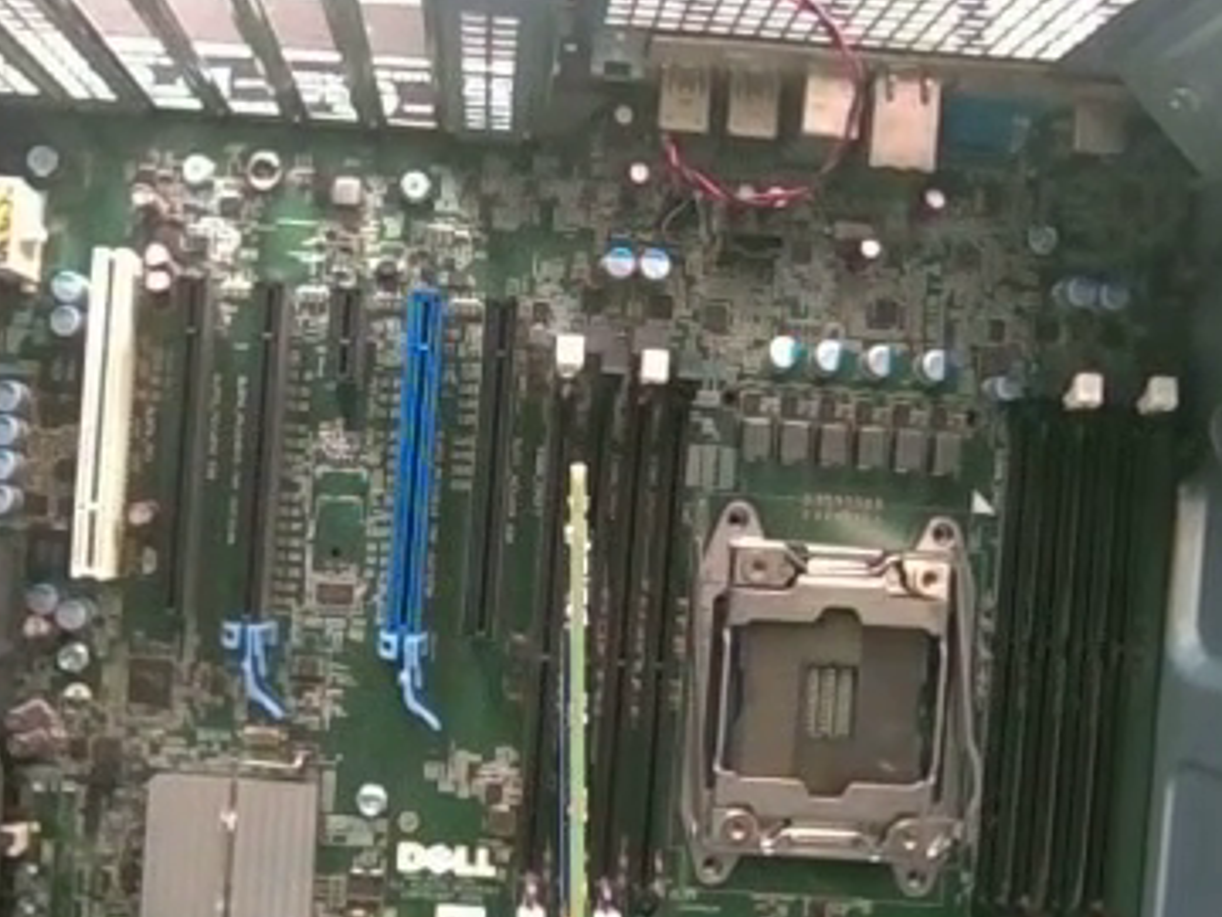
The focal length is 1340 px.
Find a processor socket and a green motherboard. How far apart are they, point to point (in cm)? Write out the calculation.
Processor socket: pixel (823, 697), depth ≈ 35.7 cm
Green motherboard: pixel (286, 748), depth ≈ 35.7 cm
Difference across the image ≈ 14.4 cm
Depth difference = 35.7 - 35.7 = 0.0 cm
Total distance = sqrt(difference across the image^2 + depth difference^2) = sqrt(14.4^2 + 0.0^2) = 14.4 cm
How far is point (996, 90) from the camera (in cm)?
33.9
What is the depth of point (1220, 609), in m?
0.344
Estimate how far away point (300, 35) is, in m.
0.290
